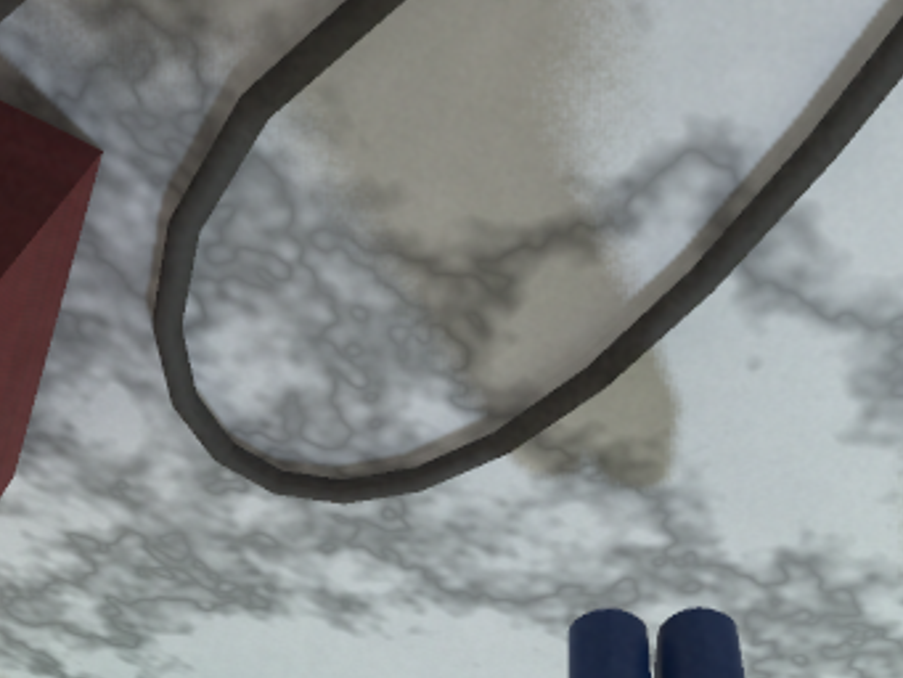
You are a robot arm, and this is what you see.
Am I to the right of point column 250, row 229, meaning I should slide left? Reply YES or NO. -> YES.
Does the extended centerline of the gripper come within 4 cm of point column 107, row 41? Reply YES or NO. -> NO.
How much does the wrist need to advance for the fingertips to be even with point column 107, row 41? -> I'd say 2.4 cm.
